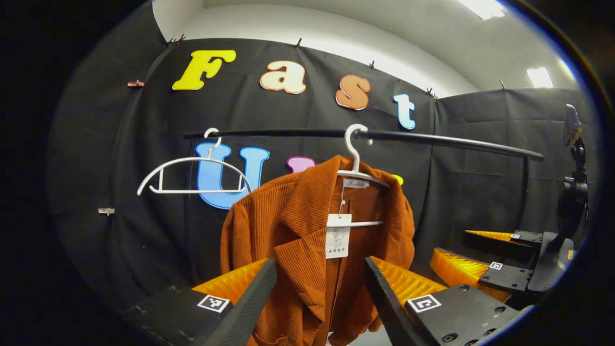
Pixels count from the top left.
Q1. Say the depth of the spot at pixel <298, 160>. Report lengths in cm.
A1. around 79.7 cm

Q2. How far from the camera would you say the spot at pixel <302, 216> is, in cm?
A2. around 24.9 cm

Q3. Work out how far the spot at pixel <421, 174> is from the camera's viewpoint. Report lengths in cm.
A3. around 90.8 cm

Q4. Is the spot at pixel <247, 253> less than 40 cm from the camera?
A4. yes

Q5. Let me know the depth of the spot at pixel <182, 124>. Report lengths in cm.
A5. around 67.9 cm

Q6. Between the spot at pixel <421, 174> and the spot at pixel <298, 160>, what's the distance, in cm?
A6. around 69.6 cm

